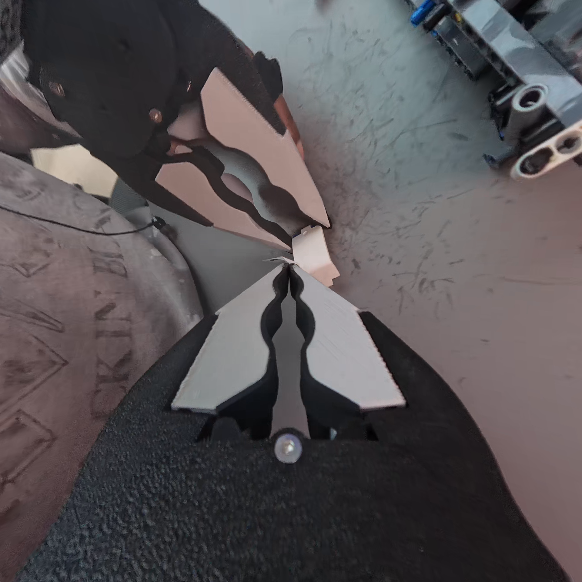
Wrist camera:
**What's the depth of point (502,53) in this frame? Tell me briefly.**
Looks like 82 mm.

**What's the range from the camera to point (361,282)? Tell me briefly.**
Estimated at 168 mm.

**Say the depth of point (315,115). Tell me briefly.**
Roughly 170 mm from the viewpoint.

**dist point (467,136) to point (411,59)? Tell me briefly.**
Approximately 55 mm.

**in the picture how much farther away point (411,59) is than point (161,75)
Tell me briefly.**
Around 26 mm deeper.

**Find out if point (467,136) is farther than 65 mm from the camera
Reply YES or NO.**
YES.

